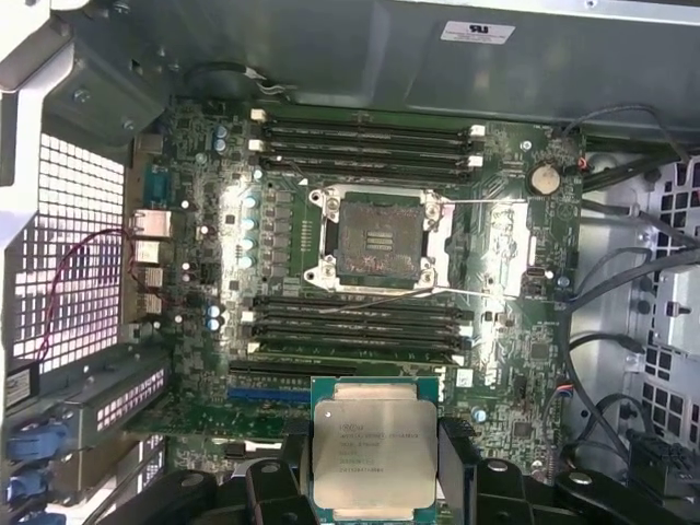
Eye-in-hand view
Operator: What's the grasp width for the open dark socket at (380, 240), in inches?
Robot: 3.4 in or so.
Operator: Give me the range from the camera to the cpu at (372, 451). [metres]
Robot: Approximately 0.145 m.
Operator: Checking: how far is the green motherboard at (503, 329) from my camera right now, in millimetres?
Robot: Estimated at 313 mm.
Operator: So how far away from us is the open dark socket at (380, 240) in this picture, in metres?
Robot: Depth: 0.306 m.
